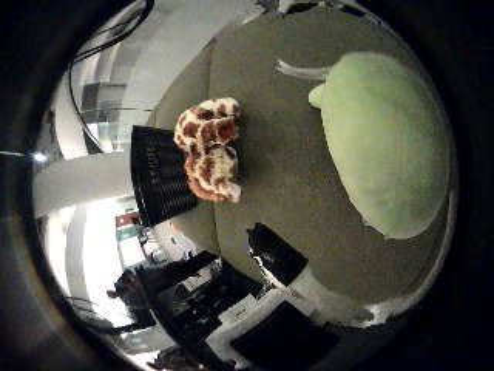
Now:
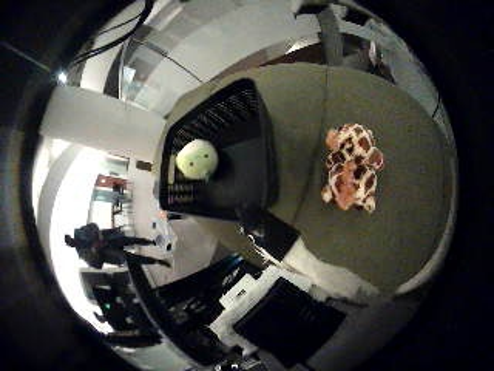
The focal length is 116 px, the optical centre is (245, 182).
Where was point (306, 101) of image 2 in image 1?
[194, 97]
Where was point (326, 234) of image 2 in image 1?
[235, 223]
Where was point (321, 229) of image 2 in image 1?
[230, 218]
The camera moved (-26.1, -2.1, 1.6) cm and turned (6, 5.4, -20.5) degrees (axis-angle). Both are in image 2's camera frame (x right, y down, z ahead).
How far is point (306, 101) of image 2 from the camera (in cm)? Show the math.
In image 1: (194, 97)
Lens distortion: too large to triangulate
Estimated depth ≈ 27.1 cm
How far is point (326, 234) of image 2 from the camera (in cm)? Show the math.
In image 1: (235, 223)
Lens distortion: too large to triangulate
Estimated depth ≈ 21.6 cm
